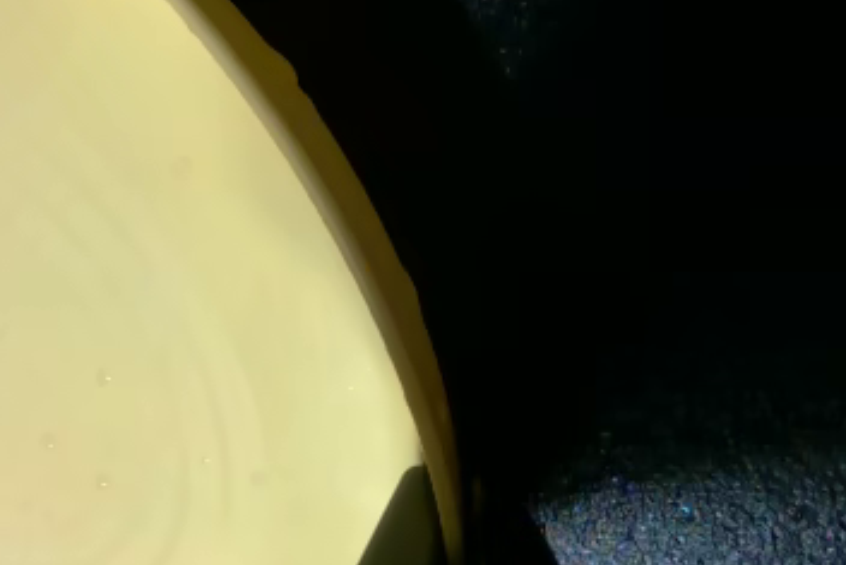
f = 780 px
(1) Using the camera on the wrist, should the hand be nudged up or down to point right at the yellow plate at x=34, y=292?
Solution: up
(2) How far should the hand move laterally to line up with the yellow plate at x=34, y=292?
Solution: left: 6.5 cm
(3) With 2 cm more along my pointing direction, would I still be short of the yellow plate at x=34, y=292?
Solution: yes
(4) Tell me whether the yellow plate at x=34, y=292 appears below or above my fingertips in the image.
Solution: above
